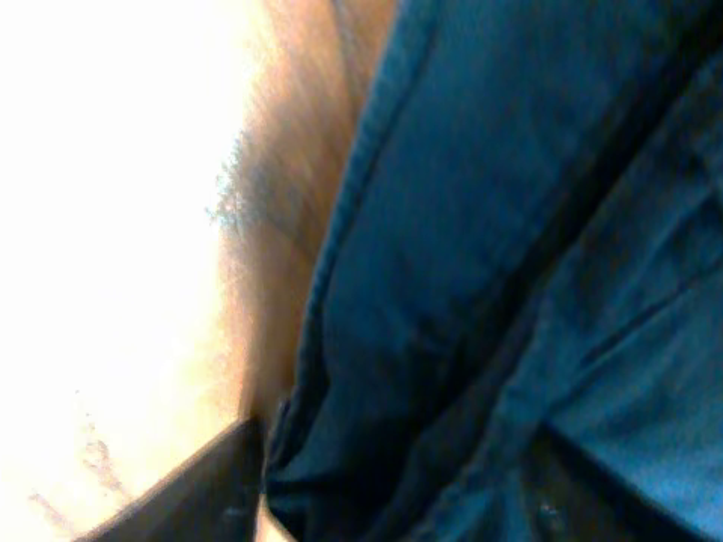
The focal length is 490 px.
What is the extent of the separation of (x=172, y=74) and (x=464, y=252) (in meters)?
0.05

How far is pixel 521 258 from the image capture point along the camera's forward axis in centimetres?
8.2

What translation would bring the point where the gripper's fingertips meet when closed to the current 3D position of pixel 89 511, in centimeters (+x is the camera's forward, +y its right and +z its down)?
(0.7, -6.0, 1.5)

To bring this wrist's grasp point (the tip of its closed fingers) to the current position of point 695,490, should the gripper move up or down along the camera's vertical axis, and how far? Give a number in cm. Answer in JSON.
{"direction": "down", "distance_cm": 2.1}

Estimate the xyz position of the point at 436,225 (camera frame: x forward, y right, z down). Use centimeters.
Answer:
(7.8, 1.2, -0.7)

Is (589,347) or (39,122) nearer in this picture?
(39,122)

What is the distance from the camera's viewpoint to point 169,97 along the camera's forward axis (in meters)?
0.07

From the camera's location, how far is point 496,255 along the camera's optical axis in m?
0.08

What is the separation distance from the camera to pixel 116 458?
9.6 cm

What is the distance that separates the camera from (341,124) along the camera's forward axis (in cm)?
7.0

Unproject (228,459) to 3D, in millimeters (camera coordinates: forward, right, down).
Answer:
(74, -20, 28)

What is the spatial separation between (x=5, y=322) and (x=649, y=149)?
0.347ft

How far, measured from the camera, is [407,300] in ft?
0.27

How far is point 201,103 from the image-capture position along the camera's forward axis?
6.7 cm

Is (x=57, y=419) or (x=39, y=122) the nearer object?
(x=39, y=122)

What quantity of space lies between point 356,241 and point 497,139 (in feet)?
0.09

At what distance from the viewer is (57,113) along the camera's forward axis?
2.59 inches

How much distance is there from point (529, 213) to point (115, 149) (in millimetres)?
62

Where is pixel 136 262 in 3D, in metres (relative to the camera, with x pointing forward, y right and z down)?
(0.077, -0.034, -0.001)

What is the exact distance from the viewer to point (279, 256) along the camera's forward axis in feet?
0.26

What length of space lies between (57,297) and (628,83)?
3.67 inches

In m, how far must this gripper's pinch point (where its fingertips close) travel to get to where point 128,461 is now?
0.05

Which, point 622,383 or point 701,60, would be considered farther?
point 622,383

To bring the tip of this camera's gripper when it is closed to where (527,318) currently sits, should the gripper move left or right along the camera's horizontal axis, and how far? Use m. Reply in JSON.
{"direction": "right", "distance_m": 0.025}
